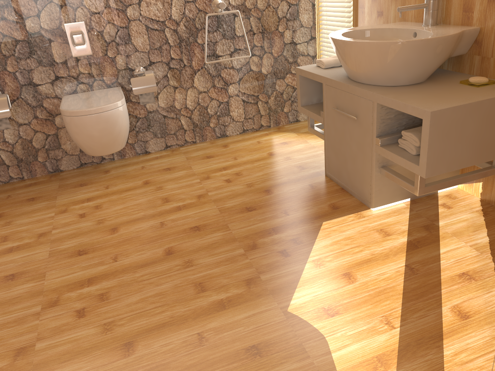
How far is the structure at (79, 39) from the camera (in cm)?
265.3
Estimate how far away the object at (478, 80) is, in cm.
179.6
